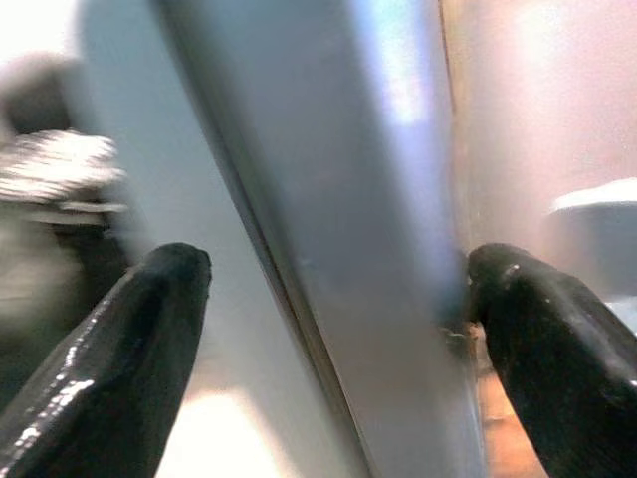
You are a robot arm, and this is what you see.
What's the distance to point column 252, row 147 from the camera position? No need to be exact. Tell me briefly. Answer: It's about 94 mm away.
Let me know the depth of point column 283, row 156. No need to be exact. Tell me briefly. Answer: The depth is 90 mm.
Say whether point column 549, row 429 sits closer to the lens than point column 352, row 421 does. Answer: Yes
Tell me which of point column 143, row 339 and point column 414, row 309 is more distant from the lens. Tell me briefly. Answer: Looks like point column 414, row 309.
